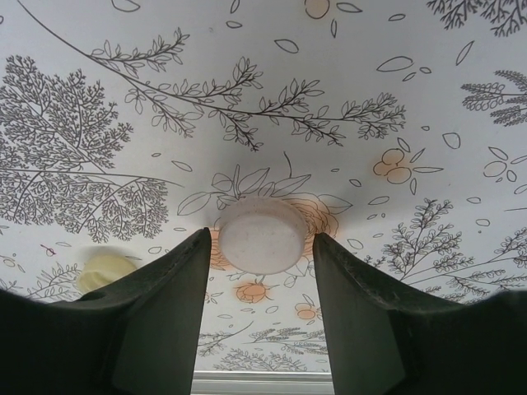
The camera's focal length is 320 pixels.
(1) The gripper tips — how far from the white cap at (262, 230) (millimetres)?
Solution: 13 millimetres
